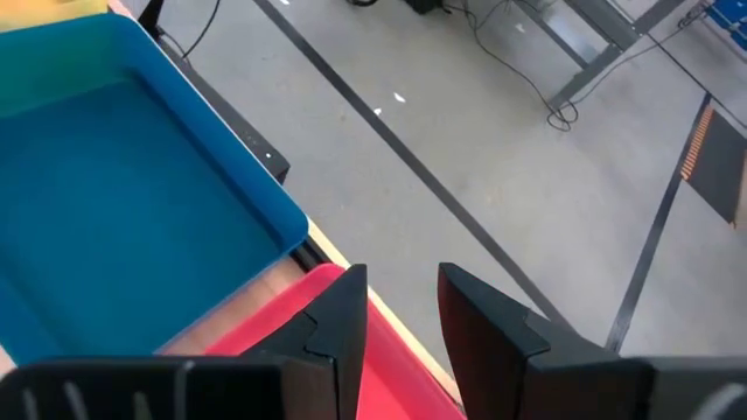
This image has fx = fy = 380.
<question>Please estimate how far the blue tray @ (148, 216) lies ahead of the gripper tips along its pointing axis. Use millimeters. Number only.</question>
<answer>196</answer>
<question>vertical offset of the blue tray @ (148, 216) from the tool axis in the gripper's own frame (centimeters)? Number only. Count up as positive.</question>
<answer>-5.8</answer>
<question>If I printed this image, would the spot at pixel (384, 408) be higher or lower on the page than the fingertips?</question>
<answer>lower</answer>
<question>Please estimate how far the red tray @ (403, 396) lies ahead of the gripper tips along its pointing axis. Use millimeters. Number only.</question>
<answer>145</answer>
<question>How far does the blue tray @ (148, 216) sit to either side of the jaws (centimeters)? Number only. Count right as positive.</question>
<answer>-19.7</answer>
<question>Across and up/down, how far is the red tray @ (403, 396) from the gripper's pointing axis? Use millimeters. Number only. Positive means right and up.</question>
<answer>[16, -199]</answer>
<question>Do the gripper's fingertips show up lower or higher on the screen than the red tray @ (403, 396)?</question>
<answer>higher</answer>
